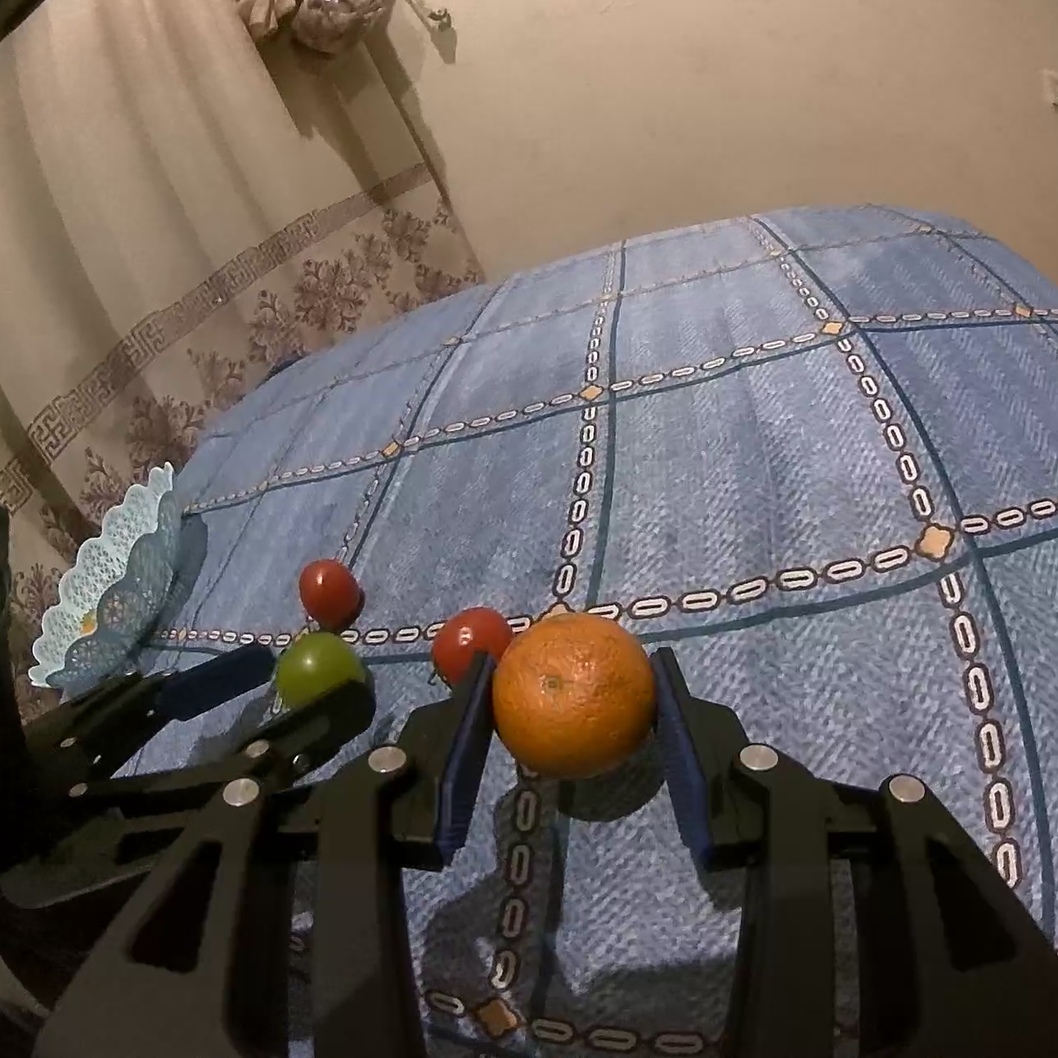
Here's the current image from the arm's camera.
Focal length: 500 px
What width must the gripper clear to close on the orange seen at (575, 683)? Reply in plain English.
The width across the orange seen at (575, 683) works out to 3 cm.
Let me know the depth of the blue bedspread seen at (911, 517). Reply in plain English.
The estimated depth of the blue bedspread from the camera is 14 cm.
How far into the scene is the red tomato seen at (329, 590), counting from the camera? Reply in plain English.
Measured from the camera, the red tomato seen at (329, 590) is 19 cm away.
